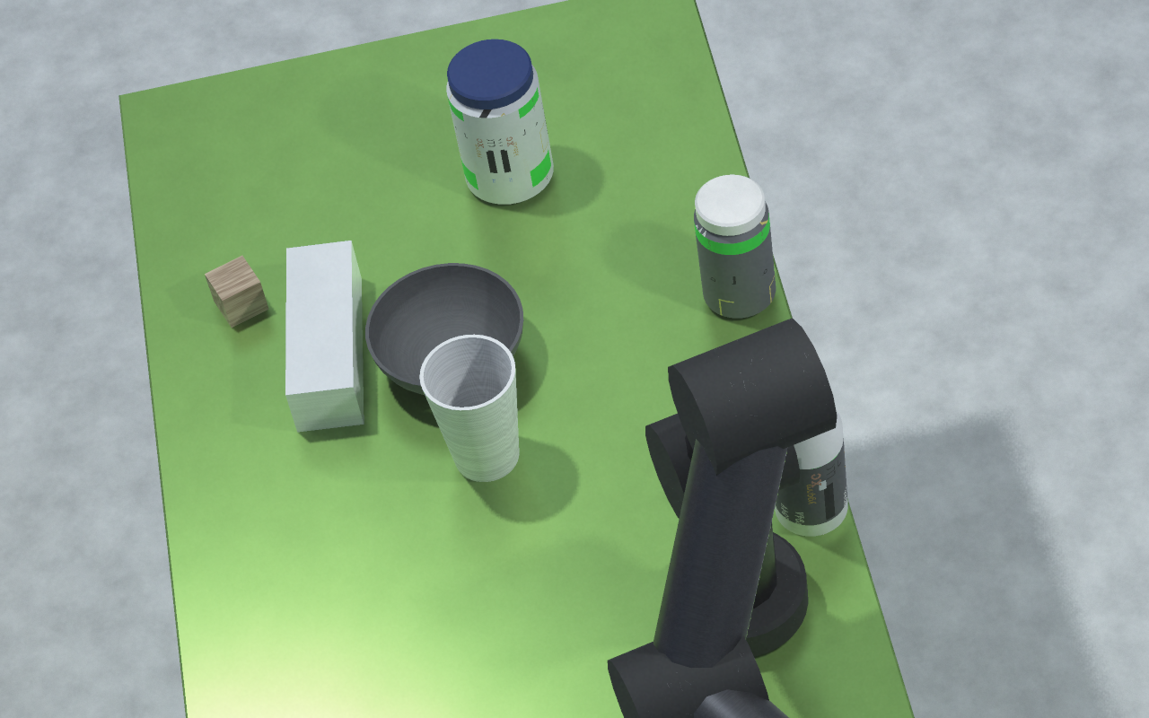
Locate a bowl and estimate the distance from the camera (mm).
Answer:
(439, 317), 2380 mm

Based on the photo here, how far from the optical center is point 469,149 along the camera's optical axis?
7.924 feet

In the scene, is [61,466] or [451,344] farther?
[61,466]

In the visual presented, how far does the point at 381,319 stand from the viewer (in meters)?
2.355

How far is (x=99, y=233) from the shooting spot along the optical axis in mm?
3537

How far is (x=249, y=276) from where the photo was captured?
2396mm

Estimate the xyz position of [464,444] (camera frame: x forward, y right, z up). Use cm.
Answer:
(222.8, -8.8, -6.8)

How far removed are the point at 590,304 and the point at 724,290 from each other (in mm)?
127

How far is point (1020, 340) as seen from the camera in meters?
3.261

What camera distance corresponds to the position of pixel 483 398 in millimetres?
2278

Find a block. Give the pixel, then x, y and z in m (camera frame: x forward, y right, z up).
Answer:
(324, 337), at (2.326, -0.208, 0.018)

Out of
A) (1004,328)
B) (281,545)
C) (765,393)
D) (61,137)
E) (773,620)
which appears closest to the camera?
(765,393)

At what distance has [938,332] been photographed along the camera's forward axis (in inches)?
129.22

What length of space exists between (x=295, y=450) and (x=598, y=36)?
0.523m

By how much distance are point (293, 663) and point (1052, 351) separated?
133.5 cm

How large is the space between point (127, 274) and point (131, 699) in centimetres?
62.9

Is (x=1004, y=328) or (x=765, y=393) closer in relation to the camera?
(x=765, y=393)

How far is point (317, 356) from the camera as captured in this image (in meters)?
2.313

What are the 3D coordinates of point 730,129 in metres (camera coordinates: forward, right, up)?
(2.489, 0.139, 0.204)
